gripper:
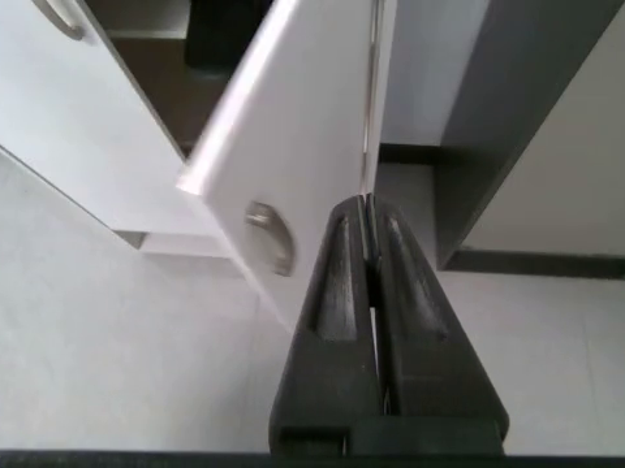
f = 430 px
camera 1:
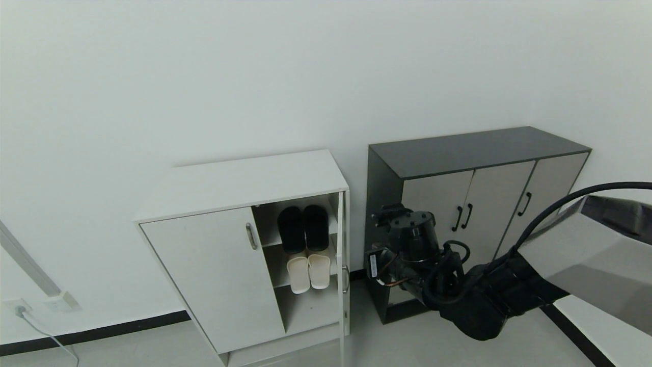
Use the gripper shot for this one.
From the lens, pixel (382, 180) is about one thousand one hundred fifty-nine millimetres away.
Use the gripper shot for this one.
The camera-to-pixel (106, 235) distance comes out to one thousand sixty-eight millimetres.
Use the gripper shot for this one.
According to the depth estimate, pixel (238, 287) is one thousand twenty-one millimetres from the camera.
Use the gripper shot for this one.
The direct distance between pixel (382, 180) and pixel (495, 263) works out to three hundred seventy-seven millimetres.
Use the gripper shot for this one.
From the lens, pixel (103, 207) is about eight hundred seventy-nine millimetres away.
